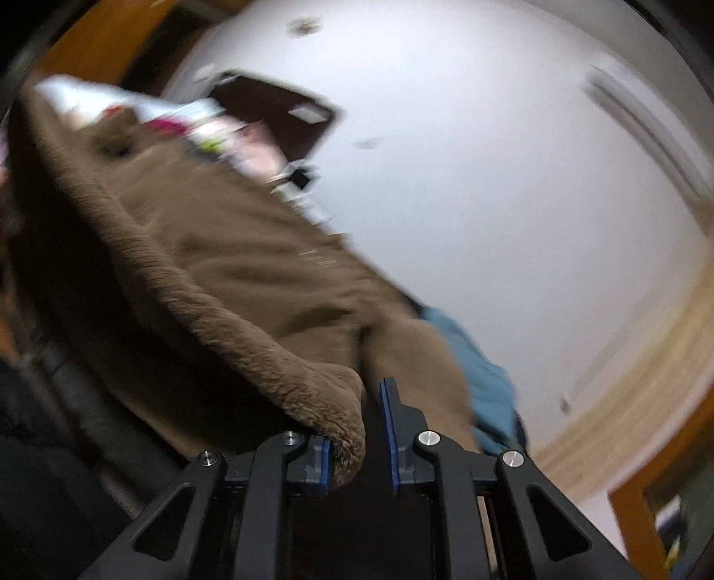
Depth of the spot at pixel x=395, y=196 from the viewer (centimetres)? Reply in plain English. About 118.6 cm.
Depth check: is the spot at pixel x=416, y=142 in front of the spot at pixel x=280, y=224 from the camera's point of view? No.
Along the viewing direction, how far away is the spot at pixel x=429, y=369 (centimetres)? Reply in plain English. It's about 35.7 cm away.
I need to know which is nearer the camera, the spot at pixel x=413, y=93 or the spot at pixel x=345, y=333. Reply in plain English. the spot at pixel x=345, y=333
From the camera, how far is the spot at pixel x=425, y=158 (centimetres)? Reply in plain English. I'd estimate 110.4 cm.
I'd like to know the distance between the spot at pixel x=413, y=93 and the spot at pixel x=416, y=142. Report lengths in centimetres. Reply in plain English. 33.0 cm
